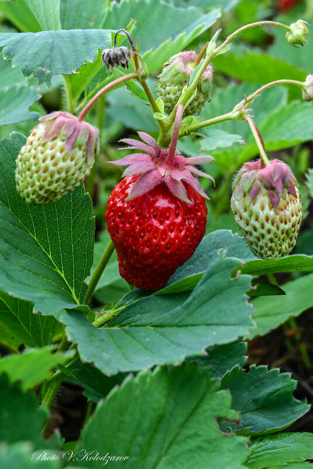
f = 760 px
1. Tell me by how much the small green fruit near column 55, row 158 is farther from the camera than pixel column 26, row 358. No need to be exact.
Roughly 33 mm farther from the camera.
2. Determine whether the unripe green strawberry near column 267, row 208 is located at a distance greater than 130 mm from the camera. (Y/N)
Y.
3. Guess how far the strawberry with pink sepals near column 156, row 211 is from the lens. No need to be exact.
It's about 226 mm away.
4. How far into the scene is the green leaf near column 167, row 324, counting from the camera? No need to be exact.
I'd say 215 mm.
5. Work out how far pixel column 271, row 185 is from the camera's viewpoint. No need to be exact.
Its depth is about 216 mm.
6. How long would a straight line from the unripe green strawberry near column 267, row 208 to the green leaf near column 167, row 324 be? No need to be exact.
Close to 46 mm.
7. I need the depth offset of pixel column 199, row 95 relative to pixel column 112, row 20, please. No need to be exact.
That's about -73 mm.
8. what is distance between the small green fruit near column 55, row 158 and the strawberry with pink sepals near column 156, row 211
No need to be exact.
That's roughly 34 mm.
